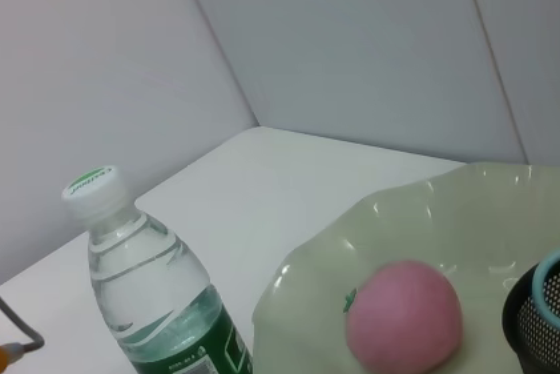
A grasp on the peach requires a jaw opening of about 66 millimeters.
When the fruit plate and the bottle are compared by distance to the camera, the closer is the bottle.
